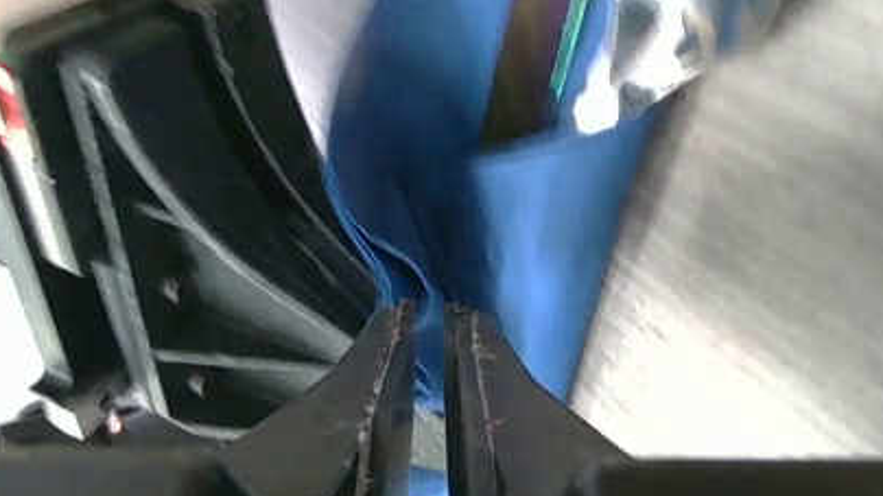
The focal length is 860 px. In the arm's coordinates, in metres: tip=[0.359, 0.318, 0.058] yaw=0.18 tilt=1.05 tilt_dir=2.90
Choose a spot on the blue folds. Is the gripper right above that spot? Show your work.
Blue folds: at (499, 226)
Where the gripper would land: (610, 262)
Gap right in the picture ≈ -0.026 m
Gap up in the picture ≈ -0.002 m
Picture right, in the arm's axes = (cos(yaw), sin(yaw)) = (cos(0.18), sin(0.18)) = (0.984, 0.179)
Picture up, in the arm's axes = (-sin(yaw), cos(yaw)) = (-0.179, 0.984)
Move = gap right · picture right + gap up · picture up = -0.026 · (0.984, 0.179) + (-0.002) · (-0.179, 0.984) = (-0.025, -0.007) m
Target = tip + move = (0.359, 0.318) + (-0.025, -0.007) = (0.334, 0.311) m
Length of the move = √((-0.025)² + (-0.007)²) = 0.026 m
Lined up (within 0.02 m)? 0.026 ≥ 0.02, so no
